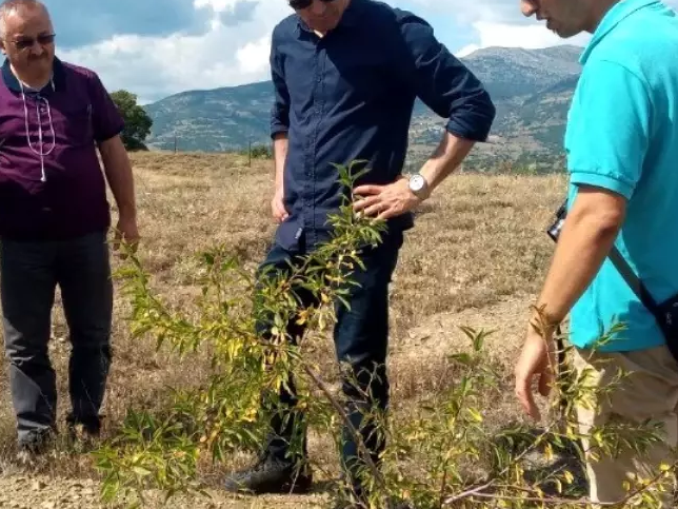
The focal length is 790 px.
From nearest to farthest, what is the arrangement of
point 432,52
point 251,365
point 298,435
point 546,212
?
point 251,365 → point 298,435 → point 432,52 → point 546,212

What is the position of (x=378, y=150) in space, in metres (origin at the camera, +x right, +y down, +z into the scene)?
(0.16, -0.42, 3.23)

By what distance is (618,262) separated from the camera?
7.06 feet

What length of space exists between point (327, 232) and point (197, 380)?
2.35 meters

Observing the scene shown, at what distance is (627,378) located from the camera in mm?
2211

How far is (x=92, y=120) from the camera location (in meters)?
4.05

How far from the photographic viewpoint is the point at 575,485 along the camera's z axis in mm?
3498

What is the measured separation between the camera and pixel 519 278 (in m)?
7.64

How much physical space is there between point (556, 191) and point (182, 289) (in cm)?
790

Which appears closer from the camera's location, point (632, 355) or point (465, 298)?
point (632, 355)

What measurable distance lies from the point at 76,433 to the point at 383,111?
2388mm

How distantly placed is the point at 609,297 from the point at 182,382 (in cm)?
367

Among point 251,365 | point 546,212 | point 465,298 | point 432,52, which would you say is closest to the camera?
point 251,365

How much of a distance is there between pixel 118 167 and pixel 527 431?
2902mm

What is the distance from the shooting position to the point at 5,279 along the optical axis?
3952 mm

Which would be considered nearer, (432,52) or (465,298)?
(432,52)

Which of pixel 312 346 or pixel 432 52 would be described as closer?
pixel 312 346

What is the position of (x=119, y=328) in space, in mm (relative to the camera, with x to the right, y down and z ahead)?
(-1881, 631, 6615)

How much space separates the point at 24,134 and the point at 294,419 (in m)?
2.33

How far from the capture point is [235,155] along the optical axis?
30.7 meters

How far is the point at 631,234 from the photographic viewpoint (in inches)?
85.3

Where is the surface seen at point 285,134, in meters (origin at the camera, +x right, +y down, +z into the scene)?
(-0.27, -0.60, 3.95)

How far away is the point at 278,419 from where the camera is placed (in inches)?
135
